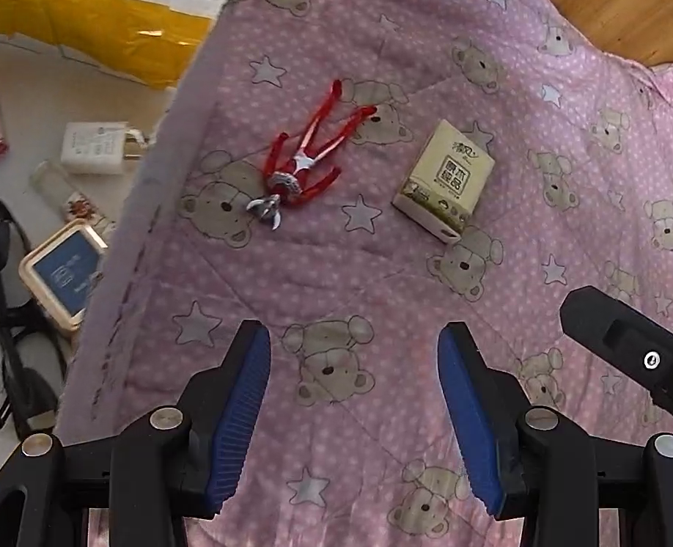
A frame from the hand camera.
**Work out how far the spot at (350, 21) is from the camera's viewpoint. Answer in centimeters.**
Roughly 31.6 cm.

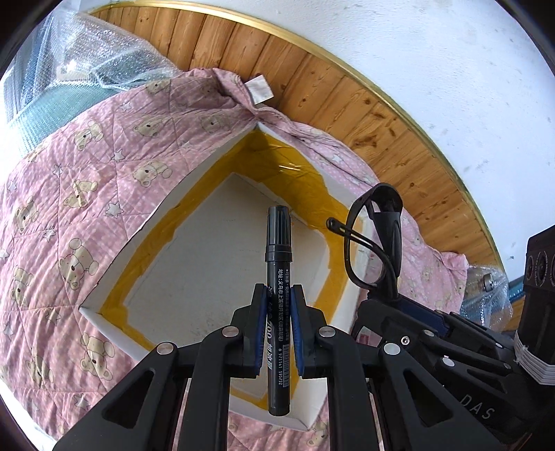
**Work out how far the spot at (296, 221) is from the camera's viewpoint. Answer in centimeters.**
Roughly 38.4 cm.

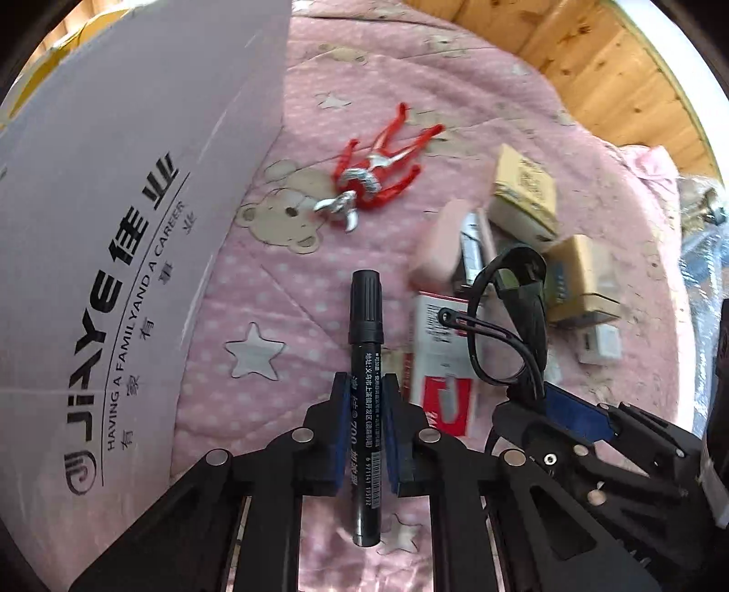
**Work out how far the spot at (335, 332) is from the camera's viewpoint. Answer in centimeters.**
Roughly 13.6 cm.

